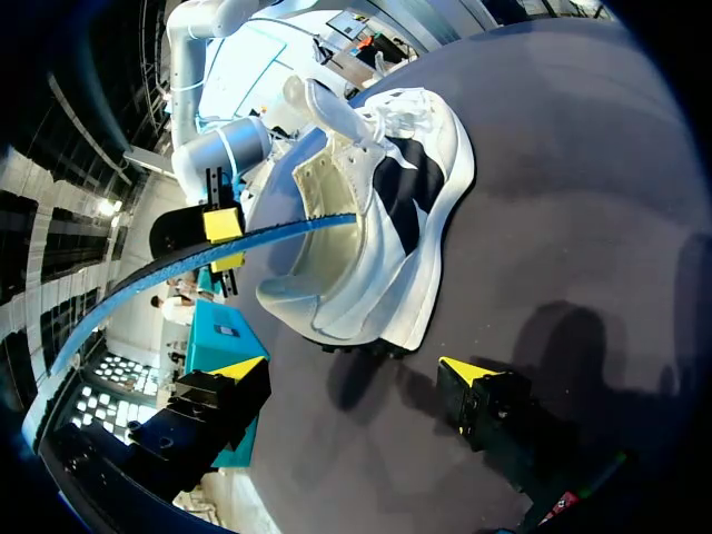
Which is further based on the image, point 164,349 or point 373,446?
point 164,349

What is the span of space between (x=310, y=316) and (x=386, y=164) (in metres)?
0.114

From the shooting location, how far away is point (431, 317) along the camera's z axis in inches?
7.12

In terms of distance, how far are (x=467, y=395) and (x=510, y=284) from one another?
0.339ft

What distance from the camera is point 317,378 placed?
0.873 ft

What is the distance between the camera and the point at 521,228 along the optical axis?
0.140 meters

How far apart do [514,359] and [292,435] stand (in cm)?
30.2

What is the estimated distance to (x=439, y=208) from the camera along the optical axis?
17.7 centimetres

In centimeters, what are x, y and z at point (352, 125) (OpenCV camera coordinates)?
(-0.1, -10.1, 13.8)

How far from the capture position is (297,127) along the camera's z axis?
3419mm

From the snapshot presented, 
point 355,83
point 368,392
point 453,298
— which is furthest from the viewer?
point 355,83

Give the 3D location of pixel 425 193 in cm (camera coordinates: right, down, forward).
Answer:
(5.4, -6.0, 16.5)

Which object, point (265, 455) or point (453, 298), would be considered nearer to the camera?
point (453, 298)

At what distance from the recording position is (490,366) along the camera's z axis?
0.131m

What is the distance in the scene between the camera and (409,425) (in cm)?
15.8

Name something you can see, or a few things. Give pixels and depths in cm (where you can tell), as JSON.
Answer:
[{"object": "insole", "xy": [224, 255]}, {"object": "shoe", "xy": [384, 221], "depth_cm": 14.5}]

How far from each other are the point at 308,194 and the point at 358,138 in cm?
6.3

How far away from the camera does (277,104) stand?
9.591 feet
